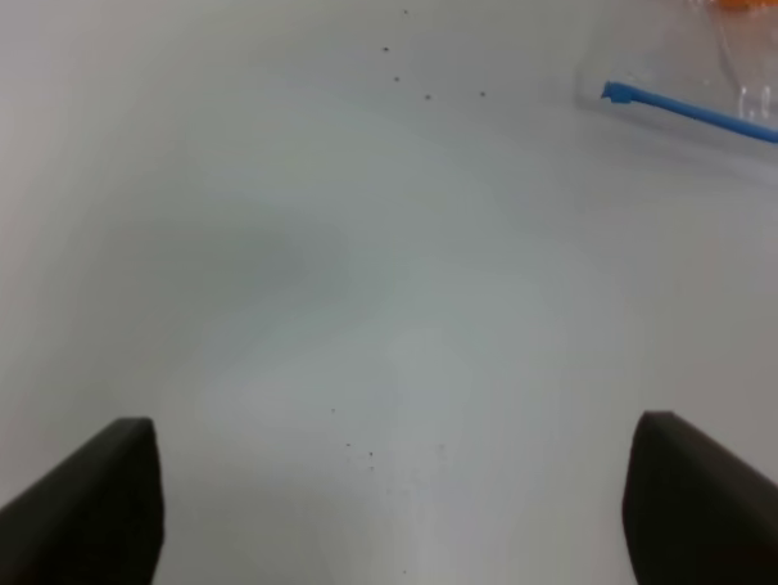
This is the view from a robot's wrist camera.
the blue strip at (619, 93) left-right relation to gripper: Right.
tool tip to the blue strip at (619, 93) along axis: 9.7 inches.
